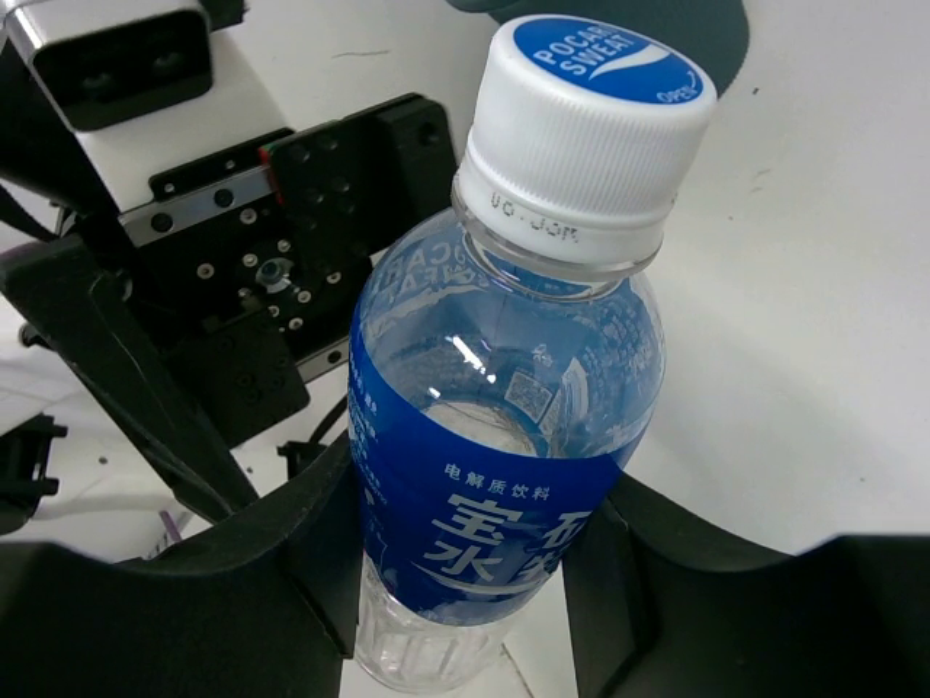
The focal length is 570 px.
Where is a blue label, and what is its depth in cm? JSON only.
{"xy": [605, 58], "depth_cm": 7.4}
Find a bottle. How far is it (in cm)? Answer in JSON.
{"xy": [509, 352], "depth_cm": 8.5}
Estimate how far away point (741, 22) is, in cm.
52.4
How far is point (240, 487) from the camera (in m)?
0.171
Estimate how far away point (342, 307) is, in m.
0.223
